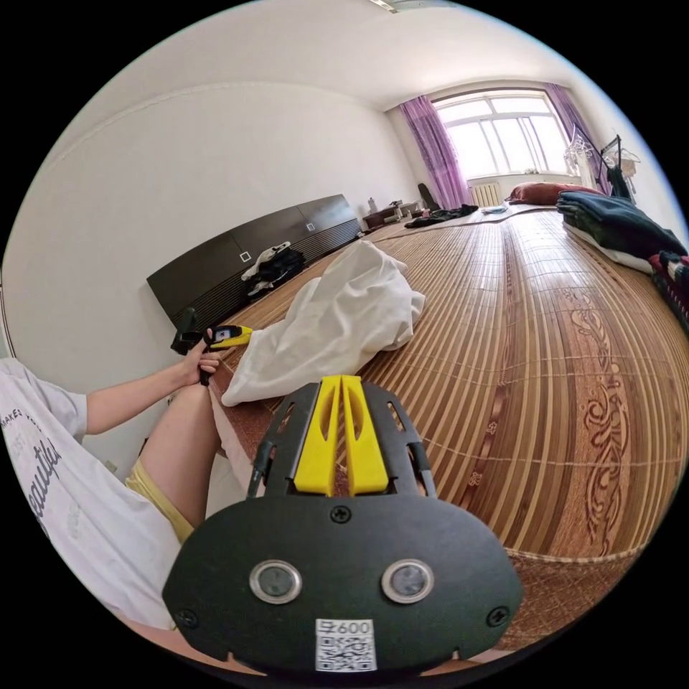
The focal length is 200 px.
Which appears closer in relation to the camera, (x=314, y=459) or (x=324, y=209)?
(x=314, y=459)

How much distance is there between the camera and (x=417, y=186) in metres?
2.95

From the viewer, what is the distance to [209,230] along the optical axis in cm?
116.3

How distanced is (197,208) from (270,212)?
634 mm

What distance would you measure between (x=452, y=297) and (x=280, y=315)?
1.694 ft

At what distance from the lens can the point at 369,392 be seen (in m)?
0.10

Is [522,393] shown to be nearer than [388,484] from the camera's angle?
No

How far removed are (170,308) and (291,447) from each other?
153.8 cm

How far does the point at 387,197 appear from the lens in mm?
2448

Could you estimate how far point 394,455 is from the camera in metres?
0.07

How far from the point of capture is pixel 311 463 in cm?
6.5

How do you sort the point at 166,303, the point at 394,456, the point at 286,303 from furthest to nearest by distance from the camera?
the point at 166,303
the point at 286,303
the point at 394,456

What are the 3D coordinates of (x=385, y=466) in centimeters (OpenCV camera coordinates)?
(1.4, 4.0, 6.4)

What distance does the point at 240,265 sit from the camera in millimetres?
1325

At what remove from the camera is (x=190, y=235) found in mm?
1076

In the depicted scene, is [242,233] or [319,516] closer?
[319,516]

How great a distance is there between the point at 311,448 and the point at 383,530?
4.0 cm

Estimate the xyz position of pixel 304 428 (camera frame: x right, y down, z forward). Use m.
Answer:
(-0.017, 0.031, 0.079)

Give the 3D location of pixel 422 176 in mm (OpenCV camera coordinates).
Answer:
(1440, -3341, 2805)

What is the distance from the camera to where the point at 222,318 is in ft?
4.20

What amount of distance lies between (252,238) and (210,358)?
1.36 meters

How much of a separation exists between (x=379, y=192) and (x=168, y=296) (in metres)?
2.84

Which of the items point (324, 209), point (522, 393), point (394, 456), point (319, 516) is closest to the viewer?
point (319, 516)
